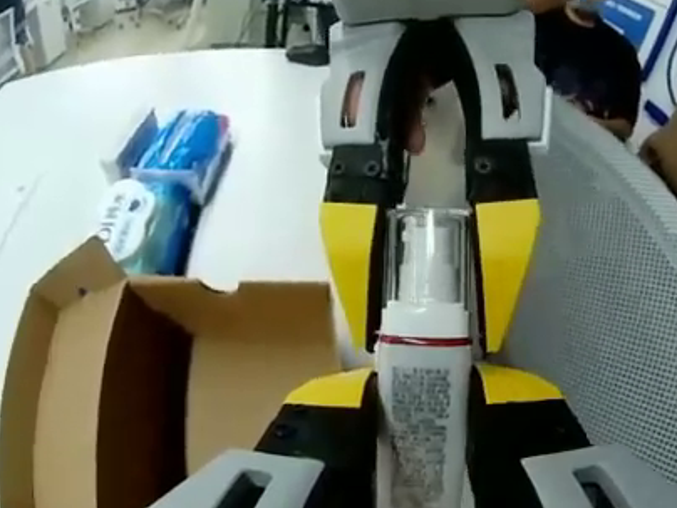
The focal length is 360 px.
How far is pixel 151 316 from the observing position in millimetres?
250

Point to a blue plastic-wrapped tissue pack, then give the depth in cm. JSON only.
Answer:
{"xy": [178, 146], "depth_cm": 36.7}

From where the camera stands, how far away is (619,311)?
194mm

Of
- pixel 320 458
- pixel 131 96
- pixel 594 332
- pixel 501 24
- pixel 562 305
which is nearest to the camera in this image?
pixel 320 458

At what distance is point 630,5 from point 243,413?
6.240 ft

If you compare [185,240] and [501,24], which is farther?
[185,240]

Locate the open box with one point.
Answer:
[114,414]

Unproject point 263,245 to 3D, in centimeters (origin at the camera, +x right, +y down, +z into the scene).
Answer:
(-7.8, -0.8, 36.5)

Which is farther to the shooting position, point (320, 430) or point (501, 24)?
point (501, 24)

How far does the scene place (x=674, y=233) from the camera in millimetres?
152

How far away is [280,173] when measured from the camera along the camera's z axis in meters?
0.436

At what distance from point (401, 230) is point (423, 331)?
0.032 m

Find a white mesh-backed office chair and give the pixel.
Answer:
(651, 331)

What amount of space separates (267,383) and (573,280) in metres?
0.259

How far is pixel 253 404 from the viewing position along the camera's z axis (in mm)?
260

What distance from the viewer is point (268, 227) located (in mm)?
382

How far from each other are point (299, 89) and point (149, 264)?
433 mm

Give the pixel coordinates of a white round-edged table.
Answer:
(14, 188)

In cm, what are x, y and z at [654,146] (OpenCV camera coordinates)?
(26.1, -8.6, 20.0)

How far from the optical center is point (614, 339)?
0.194 metres

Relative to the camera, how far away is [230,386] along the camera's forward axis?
0.268 meters
